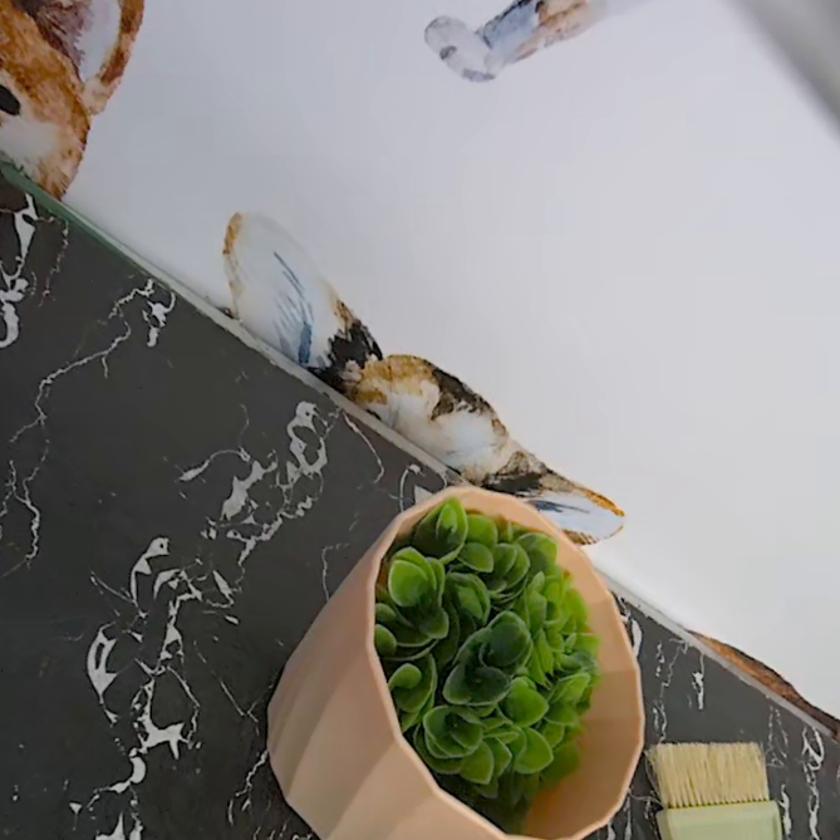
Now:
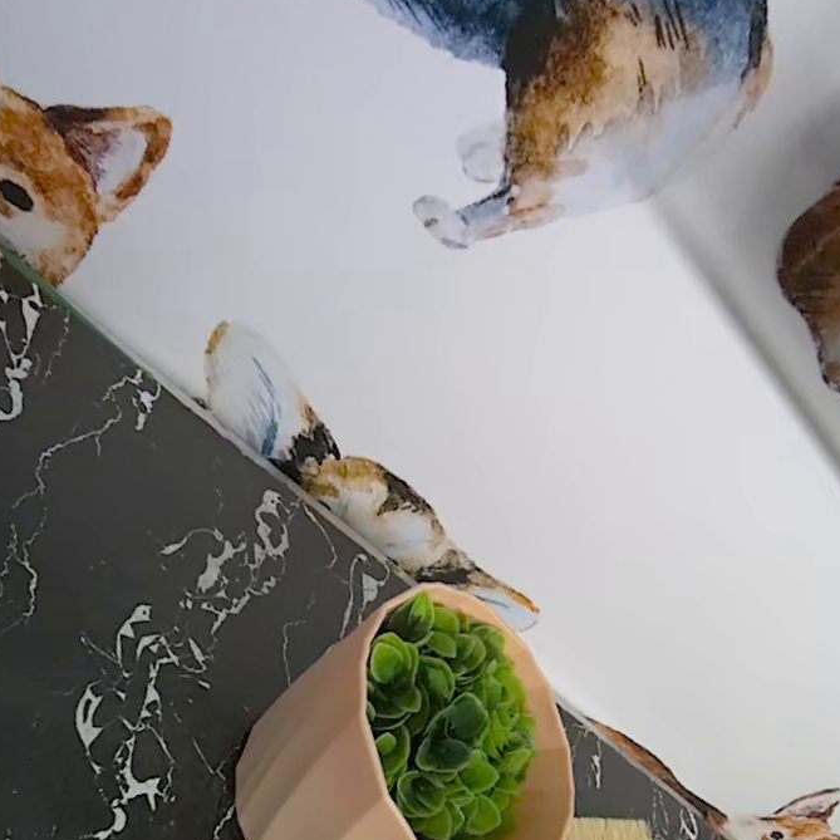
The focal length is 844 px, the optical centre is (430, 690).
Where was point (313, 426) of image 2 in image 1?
[349, 324]
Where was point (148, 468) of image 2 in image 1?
[162, 388]
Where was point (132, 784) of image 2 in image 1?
[152, 731]
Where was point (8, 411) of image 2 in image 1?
[2, 337]
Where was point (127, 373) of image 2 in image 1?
[137, 285]
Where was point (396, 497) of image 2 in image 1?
[449, 397]
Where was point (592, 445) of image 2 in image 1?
[667, 308]
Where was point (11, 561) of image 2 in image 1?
[11, 500]
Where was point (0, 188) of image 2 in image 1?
out of view
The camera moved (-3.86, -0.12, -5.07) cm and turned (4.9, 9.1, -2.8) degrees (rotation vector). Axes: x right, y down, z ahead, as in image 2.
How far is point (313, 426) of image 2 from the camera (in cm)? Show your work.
In image 1: (349, 324)
Lens distortion: small, but non-square pixels can throw off triangulation
Depth by eye ≈ 52.3 cm
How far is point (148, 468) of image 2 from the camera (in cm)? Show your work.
In image 1: (162, 388)
Lens distortion: small, but non-square pixels can throw off triangulation
Depth by eye ≈ 44.7 cm
